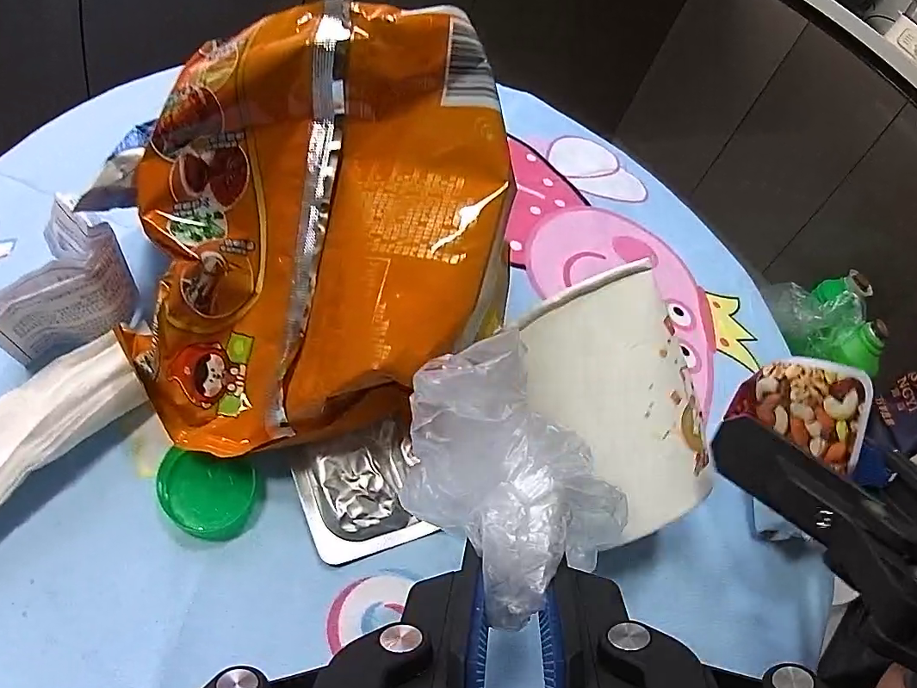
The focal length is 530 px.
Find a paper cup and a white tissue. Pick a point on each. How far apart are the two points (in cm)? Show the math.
Paper cup: at (606, 371), depth ≈ 15.6 cm
White tissue: at (89, 387), depth ≈ 14.3 cm
Offset in the image plane ≈ 17.8 cm
Depth offset = 15.6 - 14.3 = 1.3 cm
Distance = sqrt(offset in the image plane^2 + depth offset^2) = sqrt(17.8^2 + 1.3^2) = 17.8 cm
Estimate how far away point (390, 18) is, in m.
0.128
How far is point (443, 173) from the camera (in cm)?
14.8
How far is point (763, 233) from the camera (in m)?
1.266
